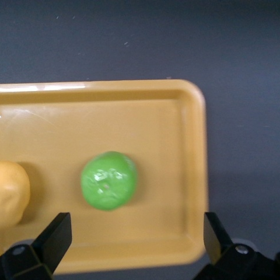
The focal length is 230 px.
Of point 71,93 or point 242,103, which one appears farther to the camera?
point 242,103

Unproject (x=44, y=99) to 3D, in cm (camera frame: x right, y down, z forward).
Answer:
(-13.5, -5.7, 32.2)

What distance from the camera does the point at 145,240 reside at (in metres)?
0.346

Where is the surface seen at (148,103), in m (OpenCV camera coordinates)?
(0.013, -0.056, 0.340)

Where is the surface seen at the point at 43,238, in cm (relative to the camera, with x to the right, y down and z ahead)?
(-5.0, 5.2, 11.9)

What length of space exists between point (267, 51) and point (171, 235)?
32.5cm

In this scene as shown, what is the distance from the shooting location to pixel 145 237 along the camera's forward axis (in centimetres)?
34.6

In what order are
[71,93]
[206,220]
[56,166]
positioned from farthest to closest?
[56,166] > [71,93] > [206,220]

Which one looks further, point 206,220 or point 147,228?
point 147,228

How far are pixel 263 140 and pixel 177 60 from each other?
18.7 centimetres

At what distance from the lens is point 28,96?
0.314 meters

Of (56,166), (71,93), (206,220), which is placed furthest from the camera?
(56,166)

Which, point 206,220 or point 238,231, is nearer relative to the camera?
point 206,220

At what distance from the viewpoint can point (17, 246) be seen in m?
0.109

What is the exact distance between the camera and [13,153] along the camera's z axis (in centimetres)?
33.2

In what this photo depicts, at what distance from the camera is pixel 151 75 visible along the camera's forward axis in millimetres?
339

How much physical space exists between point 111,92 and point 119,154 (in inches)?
3.44

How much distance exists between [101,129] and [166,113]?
10.2 centimetres

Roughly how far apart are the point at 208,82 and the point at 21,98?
0.274 m

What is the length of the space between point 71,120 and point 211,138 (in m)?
0.214

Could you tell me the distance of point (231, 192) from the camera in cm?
35.4

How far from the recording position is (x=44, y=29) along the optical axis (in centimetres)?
32.9

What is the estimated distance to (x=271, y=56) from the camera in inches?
13.69
